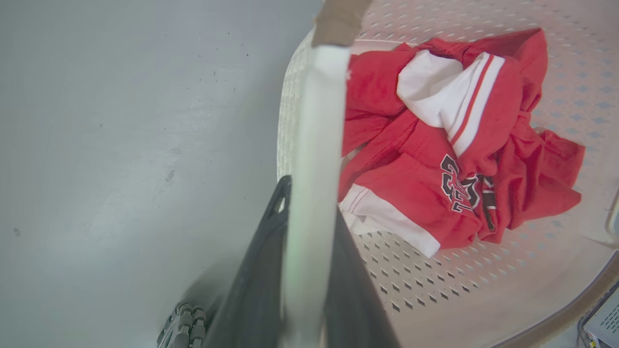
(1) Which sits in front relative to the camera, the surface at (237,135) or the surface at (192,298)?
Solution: surface at (237,135)
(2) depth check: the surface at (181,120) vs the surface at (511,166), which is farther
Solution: surface at (181,120)
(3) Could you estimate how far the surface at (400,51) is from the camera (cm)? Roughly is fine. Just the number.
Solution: 23
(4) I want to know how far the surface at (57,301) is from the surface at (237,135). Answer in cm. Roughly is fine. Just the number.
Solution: 41
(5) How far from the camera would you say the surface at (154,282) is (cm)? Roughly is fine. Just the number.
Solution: 39
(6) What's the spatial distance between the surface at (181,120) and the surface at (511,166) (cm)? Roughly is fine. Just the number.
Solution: 40
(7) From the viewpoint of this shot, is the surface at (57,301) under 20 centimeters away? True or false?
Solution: False.
